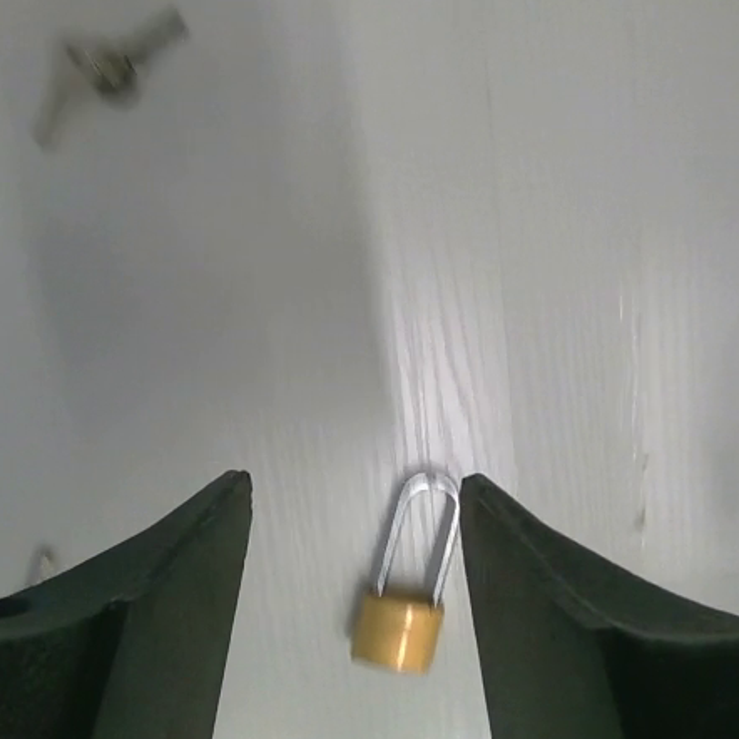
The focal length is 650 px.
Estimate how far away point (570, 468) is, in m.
0.238
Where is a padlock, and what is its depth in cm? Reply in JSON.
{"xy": [400, 621], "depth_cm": 23.4}
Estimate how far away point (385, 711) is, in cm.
25.6
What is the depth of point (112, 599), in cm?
7.8
